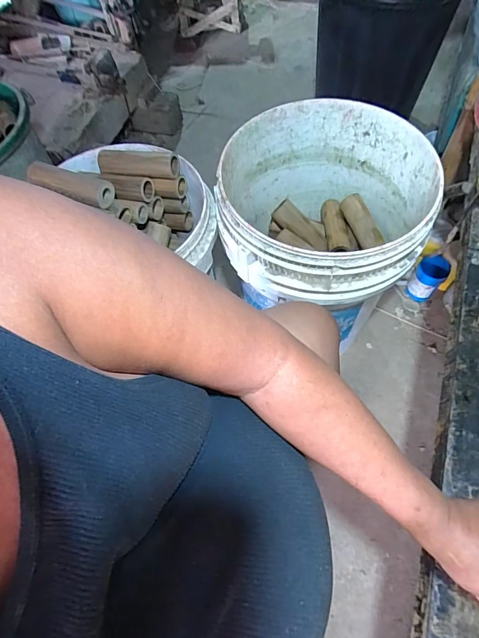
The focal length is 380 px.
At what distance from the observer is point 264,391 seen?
14.08 inches

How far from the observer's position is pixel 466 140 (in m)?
0.954

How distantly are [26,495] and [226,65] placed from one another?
2127mm

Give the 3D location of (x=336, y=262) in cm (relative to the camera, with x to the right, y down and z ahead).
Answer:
(16.1, -9.4, 63.2)

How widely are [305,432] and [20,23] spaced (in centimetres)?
213.4

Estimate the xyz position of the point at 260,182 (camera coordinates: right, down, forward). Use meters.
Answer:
(0.053, -0.339, 0.944)

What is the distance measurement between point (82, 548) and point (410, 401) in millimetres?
1034

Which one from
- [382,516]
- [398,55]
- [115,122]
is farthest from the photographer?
[115,122]

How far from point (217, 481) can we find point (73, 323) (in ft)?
0.596

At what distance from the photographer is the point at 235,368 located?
32.4cm

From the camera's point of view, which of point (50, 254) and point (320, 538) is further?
point (320, 538)

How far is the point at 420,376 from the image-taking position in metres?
1.101

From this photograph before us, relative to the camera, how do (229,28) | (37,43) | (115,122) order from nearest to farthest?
1. (115,122)
2. (37,43)
3. (229,28)

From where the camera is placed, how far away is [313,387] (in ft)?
1.142

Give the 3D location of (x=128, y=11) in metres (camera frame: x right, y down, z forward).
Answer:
(-0.461, -1.285, 1.585)

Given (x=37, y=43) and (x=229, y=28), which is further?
(x=229, y=28)

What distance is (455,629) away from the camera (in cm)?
41.8

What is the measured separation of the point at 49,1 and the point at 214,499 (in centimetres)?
226.1

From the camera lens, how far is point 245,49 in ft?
6.147

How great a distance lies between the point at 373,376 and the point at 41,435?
1.041m

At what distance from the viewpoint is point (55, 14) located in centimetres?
171.8

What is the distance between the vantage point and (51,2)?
1.705 metres
